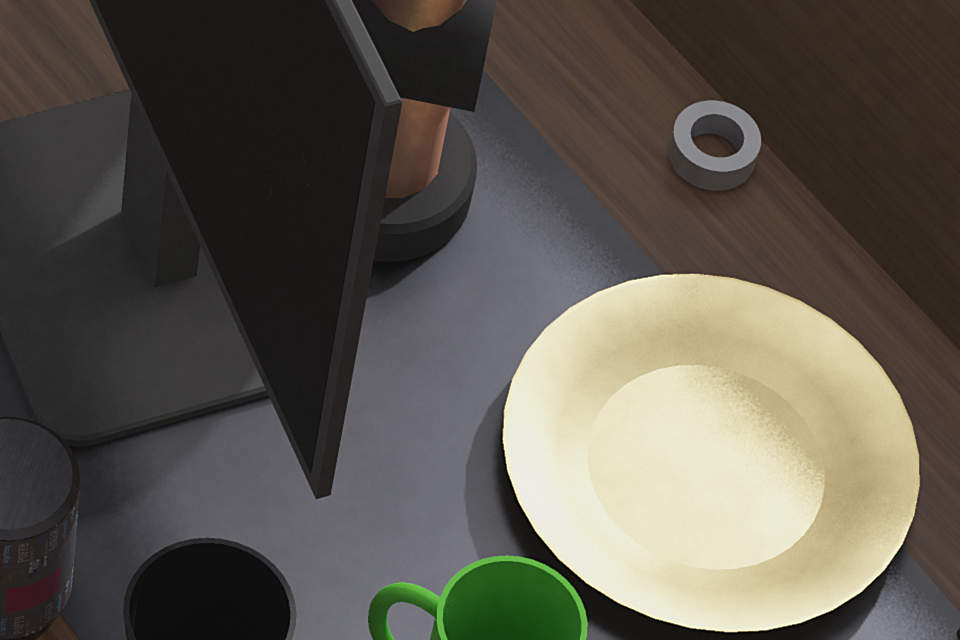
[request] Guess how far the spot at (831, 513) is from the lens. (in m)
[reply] 2.09 m
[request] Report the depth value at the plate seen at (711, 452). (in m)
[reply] 2.10 m
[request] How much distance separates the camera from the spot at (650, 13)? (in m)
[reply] 2.72 m
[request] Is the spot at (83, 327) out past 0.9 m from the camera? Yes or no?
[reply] Yes
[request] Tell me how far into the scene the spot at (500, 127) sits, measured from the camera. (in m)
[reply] 2.22 m
